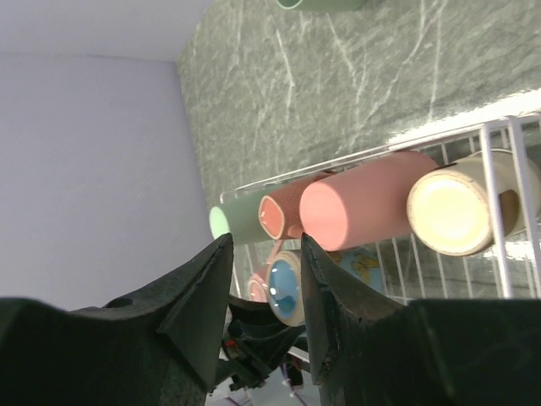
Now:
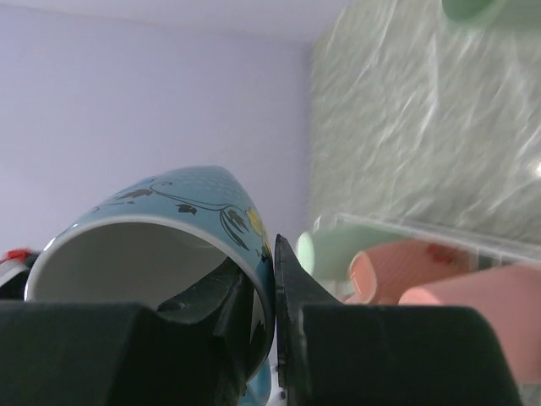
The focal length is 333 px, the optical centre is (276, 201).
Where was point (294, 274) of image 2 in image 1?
on the gripper
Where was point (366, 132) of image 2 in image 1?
[244, 123]
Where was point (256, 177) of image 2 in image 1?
[150, 192]
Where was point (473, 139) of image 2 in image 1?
[325, 100]
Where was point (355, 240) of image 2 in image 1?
[256, 201]
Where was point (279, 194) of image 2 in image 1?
[177, 204]
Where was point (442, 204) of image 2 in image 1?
[317, 159]
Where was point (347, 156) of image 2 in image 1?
[233, 150]
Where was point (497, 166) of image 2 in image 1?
[345, 115]
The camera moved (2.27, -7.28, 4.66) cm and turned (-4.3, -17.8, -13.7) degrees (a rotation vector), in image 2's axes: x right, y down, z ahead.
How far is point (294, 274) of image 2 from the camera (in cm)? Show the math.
Match in image 1: it moves with the camera, so can't triangulate
Depth ~ 9.7 cm
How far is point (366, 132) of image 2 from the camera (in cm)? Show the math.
Match in image 1: (244, 123)
Lens distortion: small
Without the rotation = (244, 123) rotated by (4.3, 17.8, 13.7) degrees = (372, 101)
Shift in y = 101 - 132 = -31 px
Pixels from centre = 101 - 201 = -100 px
Depth = (focal length * move down - pixels from centre * move ahead) / shift = (333 * (-7.28) - (-100) * 4.66) / (-31) = (-2424.24 - (-466)) / (-31) = -1958.24 / (-31) = 63.2 cm
